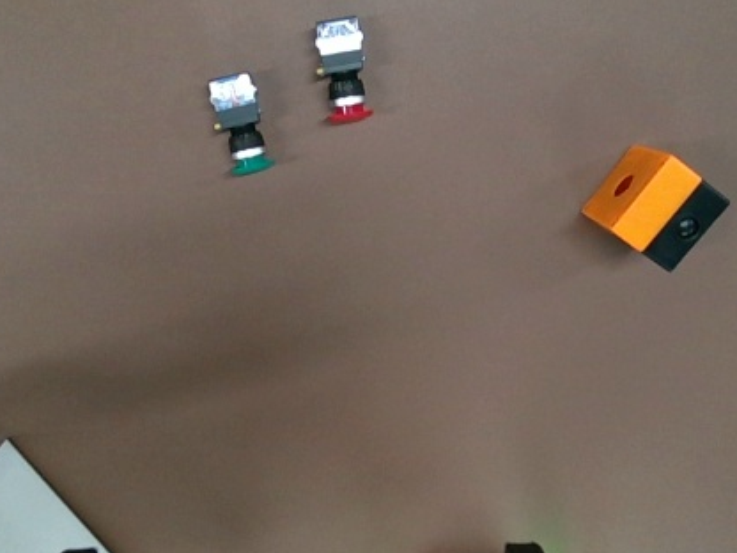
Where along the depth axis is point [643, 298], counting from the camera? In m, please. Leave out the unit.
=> 0.647
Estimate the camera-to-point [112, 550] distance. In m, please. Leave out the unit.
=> 0.712
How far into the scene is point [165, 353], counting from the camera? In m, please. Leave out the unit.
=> 0.646
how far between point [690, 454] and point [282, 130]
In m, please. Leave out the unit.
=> 0.519
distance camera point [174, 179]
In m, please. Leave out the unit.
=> 0.597
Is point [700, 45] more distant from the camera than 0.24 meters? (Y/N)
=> Y
